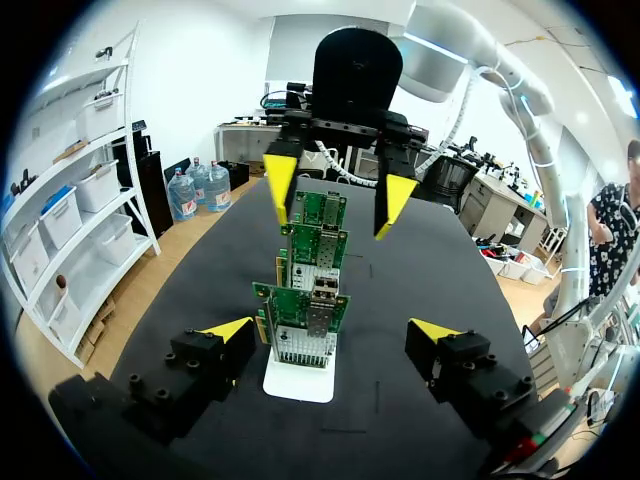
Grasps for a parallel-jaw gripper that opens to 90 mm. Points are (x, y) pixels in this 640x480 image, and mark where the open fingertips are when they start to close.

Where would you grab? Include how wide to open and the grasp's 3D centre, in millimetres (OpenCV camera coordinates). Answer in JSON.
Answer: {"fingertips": [[242, 302], [359, 317]], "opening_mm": 87, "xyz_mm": [-22, 48, 144]}

